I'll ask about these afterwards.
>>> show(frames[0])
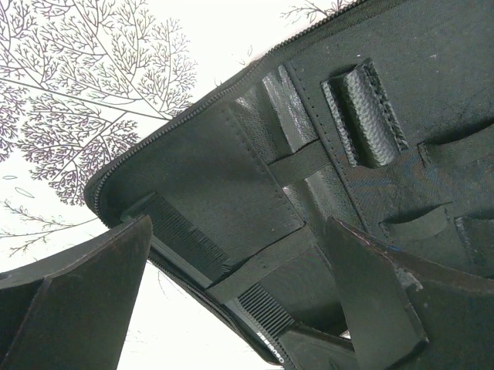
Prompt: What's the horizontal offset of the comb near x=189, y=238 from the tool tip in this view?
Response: 2.8 centimetres to the left

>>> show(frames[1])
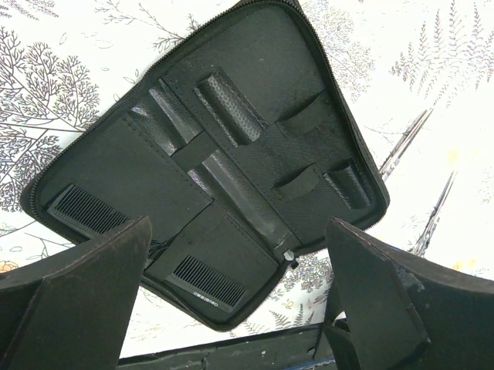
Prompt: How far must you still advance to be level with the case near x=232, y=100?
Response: about 8.9 centimetres

